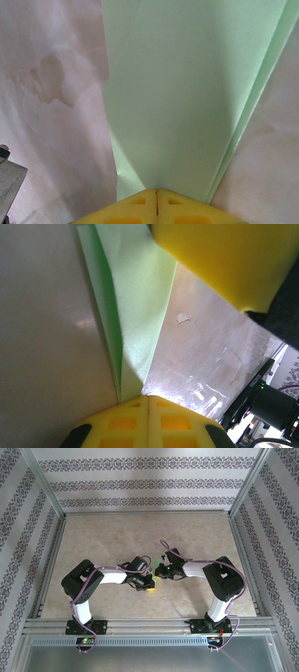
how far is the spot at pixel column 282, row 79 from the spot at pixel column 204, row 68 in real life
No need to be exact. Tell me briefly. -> Estimated: 2 cm.
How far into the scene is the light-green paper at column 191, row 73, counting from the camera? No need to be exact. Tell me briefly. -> That's 7 cm.
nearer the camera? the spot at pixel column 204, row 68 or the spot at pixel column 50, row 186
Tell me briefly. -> The spot at pixel column 204, row 68, it seems.
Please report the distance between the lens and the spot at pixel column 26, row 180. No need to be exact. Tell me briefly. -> 20 cm or so.
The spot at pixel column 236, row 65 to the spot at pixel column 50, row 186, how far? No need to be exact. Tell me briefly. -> About 16 cm apart.
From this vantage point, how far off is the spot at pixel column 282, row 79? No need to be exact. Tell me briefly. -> Around 5 cm.
